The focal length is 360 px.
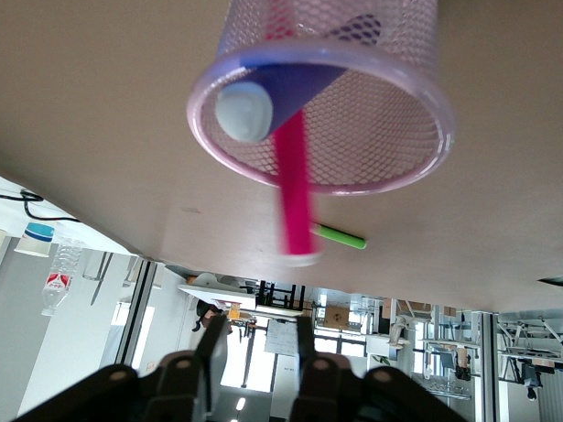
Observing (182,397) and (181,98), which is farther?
(181,98)

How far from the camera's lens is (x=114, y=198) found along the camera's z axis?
563mm

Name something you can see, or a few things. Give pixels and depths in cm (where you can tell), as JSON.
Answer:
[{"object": "magenta pen", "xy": [292, 185], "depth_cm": 11.7}, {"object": "purple pen", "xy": [297, 79], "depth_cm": 9.2}, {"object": "pink holder", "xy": [395, 90]}]

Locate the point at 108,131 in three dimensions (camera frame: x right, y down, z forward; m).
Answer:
(-0.171, -0.079, 0.350)

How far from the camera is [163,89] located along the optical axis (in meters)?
0.27

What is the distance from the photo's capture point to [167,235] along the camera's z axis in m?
0.77

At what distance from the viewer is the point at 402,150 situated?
14.3cm

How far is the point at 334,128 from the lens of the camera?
0.16m

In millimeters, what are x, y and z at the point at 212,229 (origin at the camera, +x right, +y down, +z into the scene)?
(-126, 34, 653)

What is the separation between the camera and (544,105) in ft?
0.73

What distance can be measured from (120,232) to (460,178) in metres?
0.72

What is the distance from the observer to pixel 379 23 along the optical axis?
0.356ft

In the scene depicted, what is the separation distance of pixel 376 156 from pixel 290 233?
0.199 ft

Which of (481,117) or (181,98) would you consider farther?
(181,98)

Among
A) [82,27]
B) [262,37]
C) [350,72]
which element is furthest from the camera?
[82,27]

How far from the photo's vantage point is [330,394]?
0.334 ft

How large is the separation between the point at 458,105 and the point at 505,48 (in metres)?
0.05

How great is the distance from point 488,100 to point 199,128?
0.641ft
